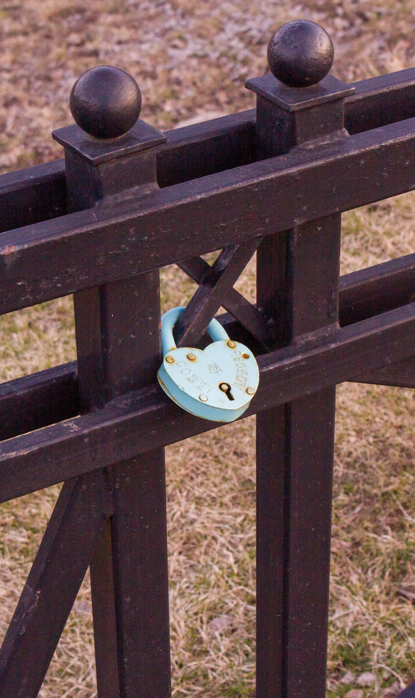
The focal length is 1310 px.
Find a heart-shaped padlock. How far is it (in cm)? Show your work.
Position in the image: (207, 373)
Edges: (161, 336), (247, 405)
Size in pixels = sqrt((247 - 161)^2 + (405 - 336)^2) = 110 px
Physical size ≈ 9.1 cm
Distance = focal length * physical size / size in pixels = 1310 * 9.1 / 110 = 108.4 cm
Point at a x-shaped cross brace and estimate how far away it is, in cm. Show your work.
Position in the image: (220, 295)
Edges: (194, 345), (237, 245)
Size in pixels = sqrt((237 - 194)^2 + (345 - 245)^2) = 109 px
Physical size ≈ 9.1 cm
Distance = focal length * physical size / size in pixels = 1310 * 9.1 / 109 = 109.4 cm
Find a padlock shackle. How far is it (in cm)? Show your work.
Position in the image: (171, 322)
Edges: (161, 329), (225, 331)
Size in pixels = sqrt((225 - 161)^2 + (331 - 329)^2) = 64 px
Physical size ≈ 5.4 cm
Distance = focal length * physical size / size in pixels = 1310 * 5.4 / 64 = 110.5 cm
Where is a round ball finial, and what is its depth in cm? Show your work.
Position in the image: (105, 102)
Edges: (95, 68), (116, 137)
Size in pixels = sqrt((116 - 95)^2 + (137 - 68)^2) = 72 px
Physical size ≈ 5.5 cm
Distance = focal length * physical size / size in pixels = 1310 * 5.5 / 72 = 100.1 cm
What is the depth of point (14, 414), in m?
1.13
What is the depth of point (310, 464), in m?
1.23
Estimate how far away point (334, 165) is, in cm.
106.9
